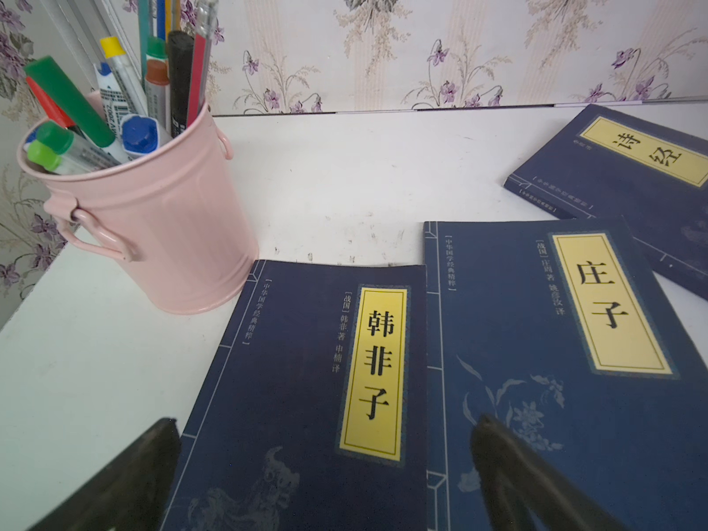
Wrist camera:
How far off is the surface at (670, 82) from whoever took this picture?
approximately 15.5 inches

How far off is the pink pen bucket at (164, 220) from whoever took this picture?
approximately 6.0 inches

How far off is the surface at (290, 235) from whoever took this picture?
approximately 10.3 inches

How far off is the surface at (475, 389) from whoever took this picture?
approximately 6.9 inches

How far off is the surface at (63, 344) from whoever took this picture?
approximately 8.1 inches

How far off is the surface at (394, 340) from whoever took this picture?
approximately 7.6 inches

